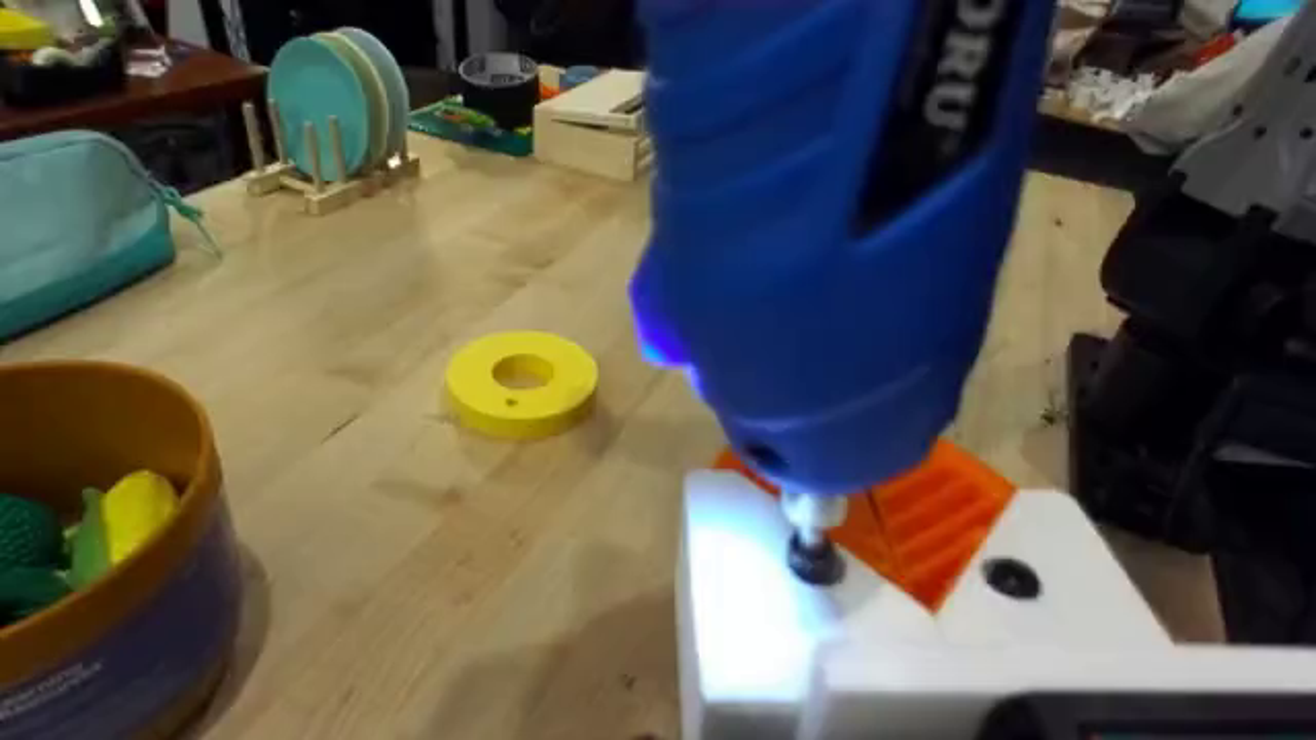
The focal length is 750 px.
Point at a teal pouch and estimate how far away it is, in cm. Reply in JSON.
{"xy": [85, 202], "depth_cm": 48.3}
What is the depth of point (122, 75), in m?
1.160
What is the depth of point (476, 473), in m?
0.395
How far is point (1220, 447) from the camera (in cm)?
38.2
